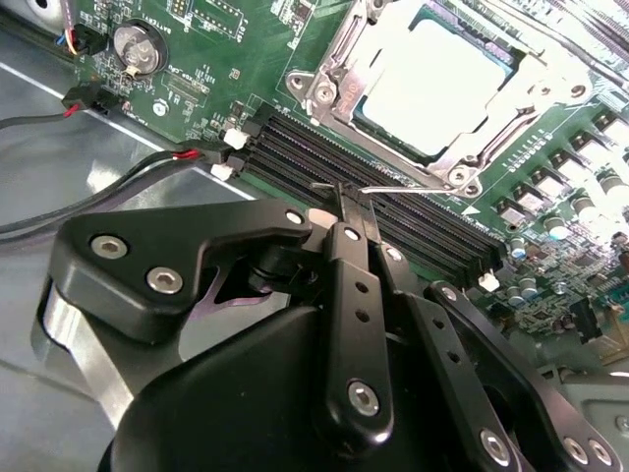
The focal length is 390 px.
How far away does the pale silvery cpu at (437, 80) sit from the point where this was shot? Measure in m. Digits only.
0.146
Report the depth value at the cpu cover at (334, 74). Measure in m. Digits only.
0.154
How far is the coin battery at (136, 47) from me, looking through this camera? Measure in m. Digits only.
0.163
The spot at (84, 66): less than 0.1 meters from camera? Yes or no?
No
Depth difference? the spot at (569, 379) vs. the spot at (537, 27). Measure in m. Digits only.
0.061
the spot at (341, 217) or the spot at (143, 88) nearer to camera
spot at (341, 217)
